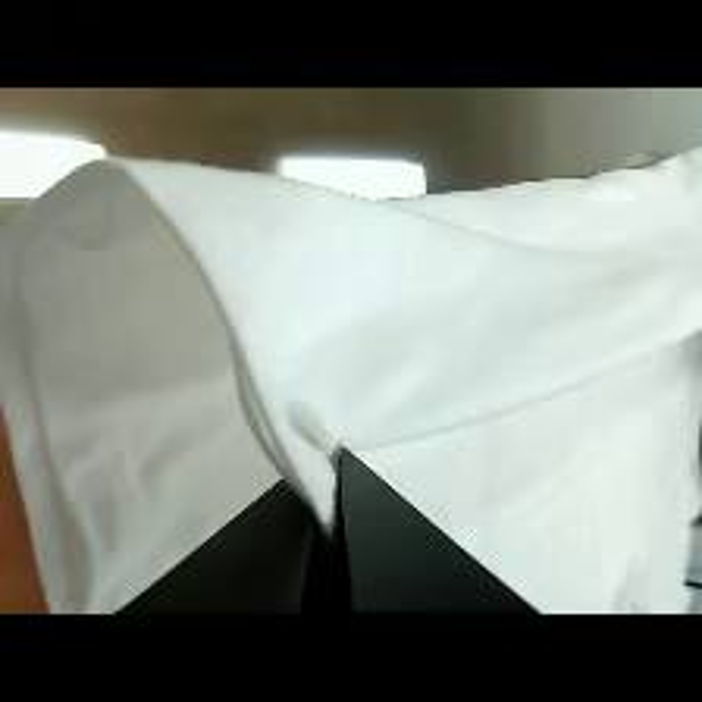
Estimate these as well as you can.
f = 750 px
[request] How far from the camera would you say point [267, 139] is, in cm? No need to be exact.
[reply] 24 centimeters
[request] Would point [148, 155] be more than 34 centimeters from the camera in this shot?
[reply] No
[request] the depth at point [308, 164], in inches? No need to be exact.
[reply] 10 inches
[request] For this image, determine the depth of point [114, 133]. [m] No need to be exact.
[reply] 0.20 meters
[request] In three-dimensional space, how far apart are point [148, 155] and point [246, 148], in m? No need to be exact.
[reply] 0.04 meters
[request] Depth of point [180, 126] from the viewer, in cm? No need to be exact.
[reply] 22 centimeters
